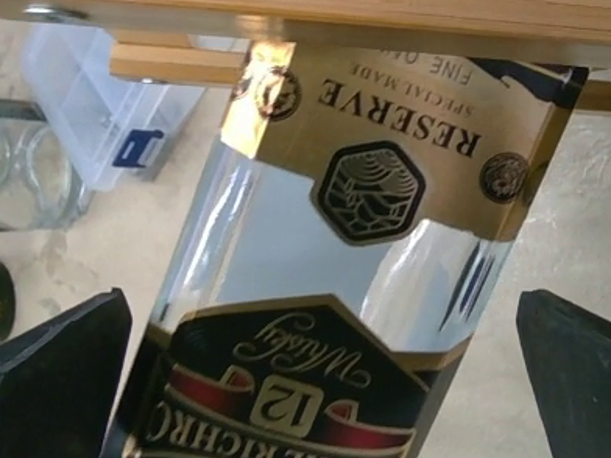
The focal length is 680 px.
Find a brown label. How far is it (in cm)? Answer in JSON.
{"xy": [415, 133], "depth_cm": 11.8}
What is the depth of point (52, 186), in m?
0.468
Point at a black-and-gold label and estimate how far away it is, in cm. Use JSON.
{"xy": [278, 413], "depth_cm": 12.7}
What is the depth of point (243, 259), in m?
0.121
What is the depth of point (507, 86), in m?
0.118
